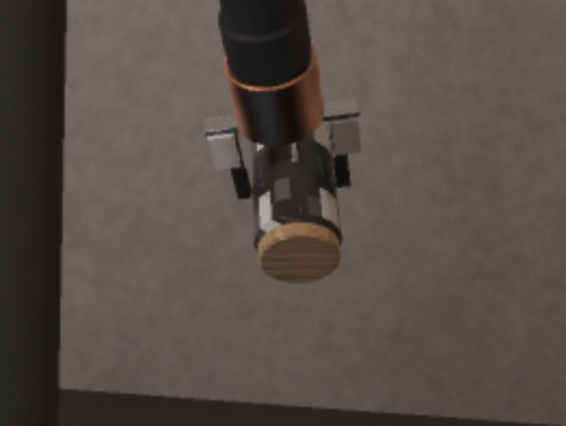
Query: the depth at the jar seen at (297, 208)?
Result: 31.4 inches
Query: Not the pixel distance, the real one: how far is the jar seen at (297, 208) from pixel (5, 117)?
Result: 20.7 inches
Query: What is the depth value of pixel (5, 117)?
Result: 11.0 inches
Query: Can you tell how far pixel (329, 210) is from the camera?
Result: 31.9 inches
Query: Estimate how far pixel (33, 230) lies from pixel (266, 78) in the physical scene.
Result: 17.0 inches
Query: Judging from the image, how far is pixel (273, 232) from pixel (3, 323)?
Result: 20.0 inches
